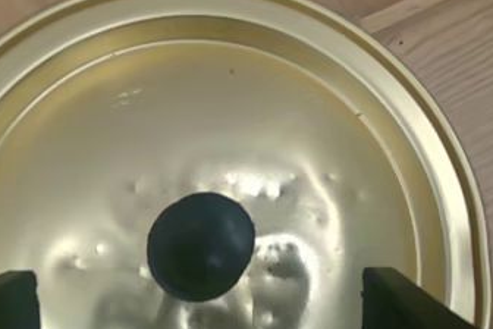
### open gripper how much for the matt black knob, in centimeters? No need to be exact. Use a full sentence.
The span of the matt black knob from edge to edge is 3 centimeters.

